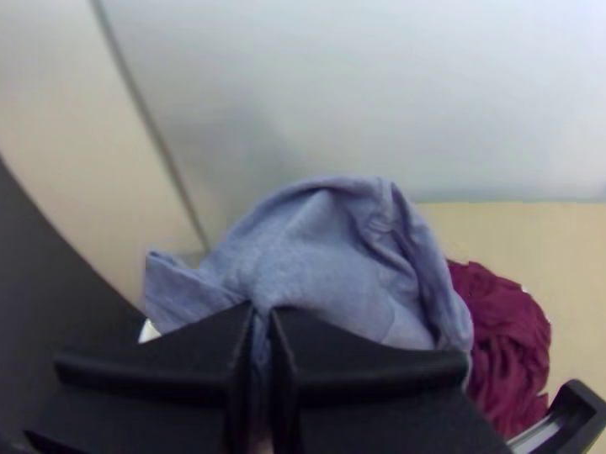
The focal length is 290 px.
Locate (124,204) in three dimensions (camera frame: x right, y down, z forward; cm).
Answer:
(-45.0, -6.0, 63.5)

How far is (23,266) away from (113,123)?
0.421 m

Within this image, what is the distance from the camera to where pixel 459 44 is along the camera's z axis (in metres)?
0.373

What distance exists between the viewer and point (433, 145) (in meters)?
0.529

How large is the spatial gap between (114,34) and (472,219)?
0.791m

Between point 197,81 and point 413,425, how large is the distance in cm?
53.6

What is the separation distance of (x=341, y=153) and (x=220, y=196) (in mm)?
286

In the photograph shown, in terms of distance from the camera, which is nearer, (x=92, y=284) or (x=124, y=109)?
(x=124, y=109)

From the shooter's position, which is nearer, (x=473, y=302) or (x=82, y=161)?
(x=473, y=302)

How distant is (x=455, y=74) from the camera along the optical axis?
0.415m

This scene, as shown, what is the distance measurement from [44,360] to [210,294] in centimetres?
75.9

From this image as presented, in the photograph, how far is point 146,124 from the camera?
497 millimetres

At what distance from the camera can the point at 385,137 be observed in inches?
20.66

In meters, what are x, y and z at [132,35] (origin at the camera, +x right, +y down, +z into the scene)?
(-0.279, -0.340, 0.358)

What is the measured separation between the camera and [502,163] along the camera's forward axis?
540 millimetres

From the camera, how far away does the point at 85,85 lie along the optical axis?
40.5cm

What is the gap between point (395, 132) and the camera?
0.514 meters

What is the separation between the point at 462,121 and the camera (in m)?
0.483

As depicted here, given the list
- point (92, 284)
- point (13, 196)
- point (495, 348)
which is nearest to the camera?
point (495, 348)

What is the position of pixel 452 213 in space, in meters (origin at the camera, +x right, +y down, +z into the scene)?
(0.329, -0.031, 0.576)

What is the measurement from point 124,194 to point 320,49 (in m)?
0.564

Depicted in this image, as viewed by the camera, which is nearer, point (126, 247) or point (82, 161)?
point (82, 161)

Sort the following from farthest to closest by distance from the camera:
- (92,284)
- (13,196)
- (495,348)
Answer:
(92,284)
(13,196)
(495,348)
